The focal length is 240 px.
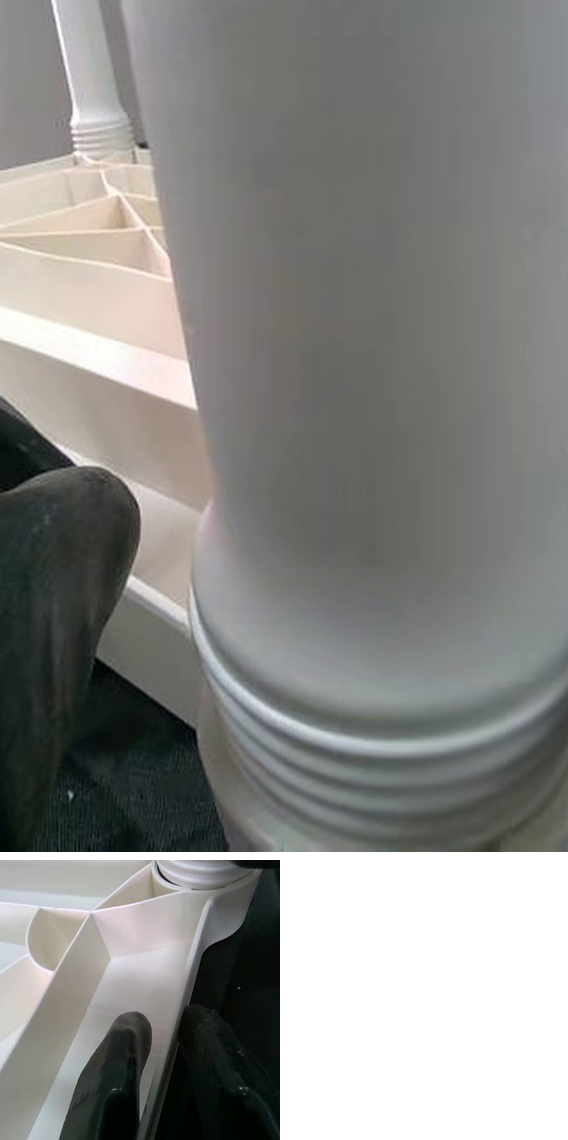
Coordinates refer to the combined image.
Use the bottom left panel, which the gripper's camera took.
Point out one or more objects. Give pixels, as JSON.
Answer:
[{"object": "table", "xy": [187, 994]}]

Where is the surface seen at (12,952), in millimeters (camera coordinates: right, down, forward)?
(-100, -37, 185)

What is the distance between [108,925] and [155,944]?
3.2cm

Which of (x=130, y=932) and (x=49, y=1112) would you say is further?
(x=130, y=932)

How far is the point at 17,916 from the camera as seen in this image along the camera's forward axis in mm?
165

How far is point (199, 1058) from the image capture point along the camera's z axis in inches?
2.84

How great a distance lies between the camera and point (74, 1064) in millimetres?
130

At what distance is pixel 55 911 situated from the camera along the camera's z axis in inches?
5.98

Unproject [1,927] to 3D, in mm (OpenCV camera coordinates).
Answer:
(-105, -55, 178)

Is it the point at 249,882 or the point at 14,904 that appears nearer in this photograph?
the point at 249,882

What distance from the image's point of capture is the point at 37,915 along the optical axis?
0.150 m

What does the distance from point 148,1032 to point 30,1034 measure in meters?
0.058

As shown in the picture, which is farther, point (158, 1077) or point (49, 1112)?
point (49, 1112)

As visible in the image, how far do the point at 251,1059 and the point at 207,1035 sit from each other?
0.046 feet

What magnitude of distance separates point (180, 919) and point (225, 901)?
2.6 centimetres

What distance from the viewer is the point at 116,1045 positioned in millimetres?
69

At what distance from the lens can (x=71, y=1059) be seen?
13.2 cm

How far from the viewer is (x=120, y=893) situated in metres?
0.154
